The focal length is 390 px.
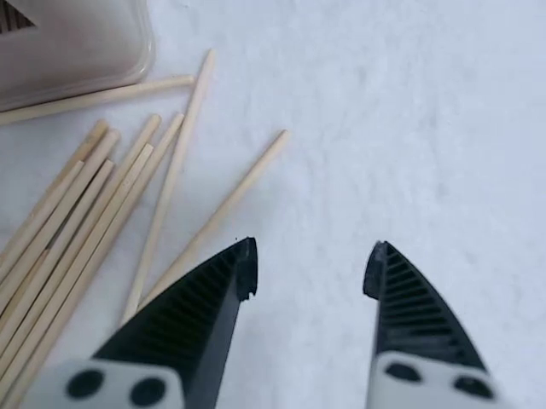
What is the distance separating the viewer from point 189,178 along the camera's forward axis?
20.5 centimetres

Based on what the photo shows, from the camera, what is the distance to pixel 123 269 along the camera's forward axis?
199mm

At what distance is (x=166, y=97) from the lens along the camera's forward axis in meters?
0.209

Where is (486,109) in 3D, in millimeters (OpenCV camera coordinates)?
(121, -49, 215)

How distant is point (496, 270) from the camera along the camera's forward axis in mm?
204

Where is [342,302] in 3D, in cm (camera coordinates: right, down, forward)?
(3.8, 5.3, 19.8)

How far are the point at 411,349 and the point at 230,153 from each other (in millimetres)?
145

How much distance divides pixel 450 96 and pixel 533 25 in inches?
2.69

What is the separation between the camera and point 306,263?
201 mm

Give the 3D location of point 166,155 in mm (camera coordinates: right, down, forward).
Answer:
(-54, -23, 205)

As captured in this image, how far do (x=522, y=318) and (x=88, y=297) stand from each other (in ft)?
0.733

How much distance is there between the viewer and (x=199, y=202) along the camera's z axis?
204mm

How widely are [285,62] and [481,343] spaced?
18.1 cm

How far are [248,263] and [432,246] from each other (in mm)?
122

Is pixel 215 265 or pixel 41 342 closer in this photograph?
pixel 215 265

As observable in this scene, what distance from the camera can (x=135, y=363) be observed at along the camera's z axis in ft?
0.258

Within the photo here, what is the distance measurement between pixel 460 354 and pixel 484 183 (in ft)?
0.501

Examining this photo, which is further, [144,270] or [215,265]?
[144,270]

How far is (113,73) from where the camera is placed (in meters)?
0.194

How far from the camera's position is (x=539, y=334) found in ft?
0.659
